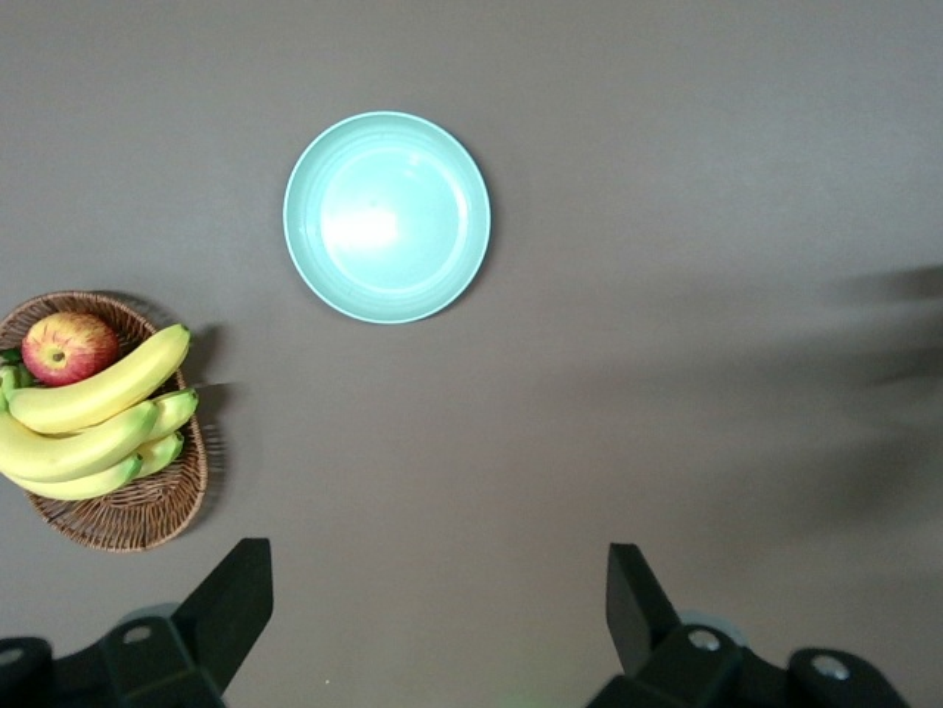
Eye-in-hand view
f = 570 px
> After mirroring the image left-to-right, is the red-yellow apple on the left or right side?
Right
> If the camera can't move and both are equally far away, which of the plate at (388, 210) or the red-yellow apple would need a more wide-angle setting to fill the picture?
The plate
